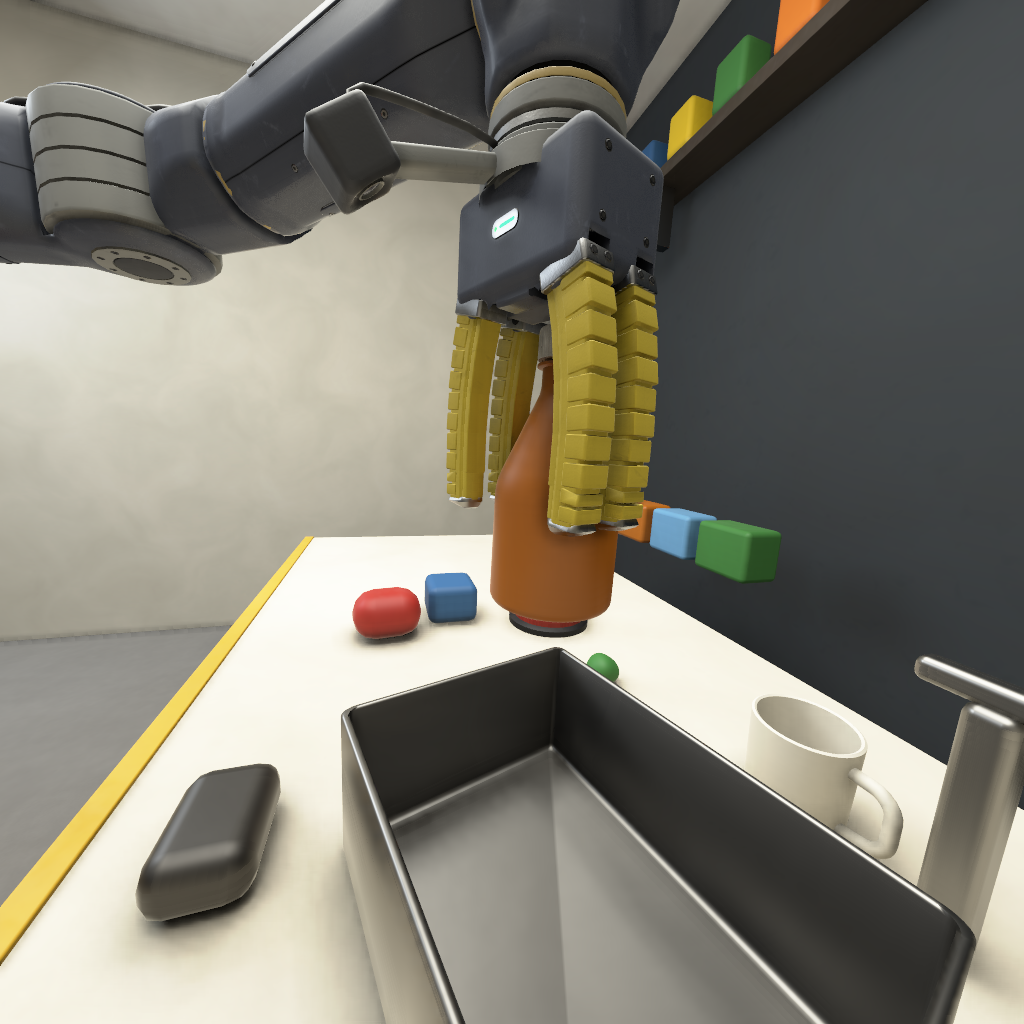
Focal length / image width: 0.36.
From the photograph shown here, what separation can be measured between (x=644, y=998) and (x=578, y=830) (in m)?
0.108

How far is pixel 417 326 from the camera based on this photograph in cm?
239.8

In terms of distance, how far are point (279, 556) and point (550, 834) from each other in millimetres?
2487

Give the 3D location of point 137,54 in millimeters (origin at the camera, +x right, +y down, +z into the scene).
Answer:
(-1719, -2101, 1857)

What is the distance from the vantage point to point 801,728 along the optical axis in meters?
0.406

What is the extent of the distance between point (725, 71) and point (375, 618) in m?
2.101

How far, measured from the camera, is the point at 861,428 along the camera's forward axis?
1157 mm

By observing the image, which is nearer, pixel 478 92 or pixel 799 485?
pixel 478 92

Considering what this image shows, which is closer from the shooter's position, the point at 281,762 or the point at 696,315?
the point at 281,762

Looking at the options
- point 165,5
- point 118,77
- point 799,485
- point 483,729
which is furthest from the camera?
point 118,77

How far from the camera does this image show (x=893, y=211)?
1.084m

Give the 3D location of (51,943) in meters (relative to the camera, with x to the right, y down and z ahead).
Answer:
(-0.292, 0.273, 0.256)

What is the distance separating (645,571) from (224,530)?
233.7cm

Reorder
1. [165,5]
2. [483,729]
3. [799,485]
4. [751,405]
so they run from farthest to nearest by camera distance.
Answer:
[165,5] → [751,405] → [799,485] → [483,729]

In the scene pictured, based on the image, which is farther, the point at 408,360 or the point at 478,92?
the point at 408,360

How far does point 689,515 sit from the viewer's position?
1.262 metres

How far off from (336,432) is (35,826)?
1.853 metres

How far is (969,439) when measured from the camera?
0.942 meters

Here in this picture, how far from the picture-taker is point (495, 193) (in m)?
0.185

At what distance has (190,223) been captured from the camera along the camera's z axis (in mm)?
286

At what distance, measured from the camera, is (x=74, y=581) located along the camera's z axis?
83.54 inches

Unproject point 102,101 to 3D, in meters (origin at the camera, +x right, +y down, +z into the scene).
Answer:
(-0.269, -0.270, 0.266)

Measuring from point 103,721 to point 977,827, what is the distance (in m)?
2.353
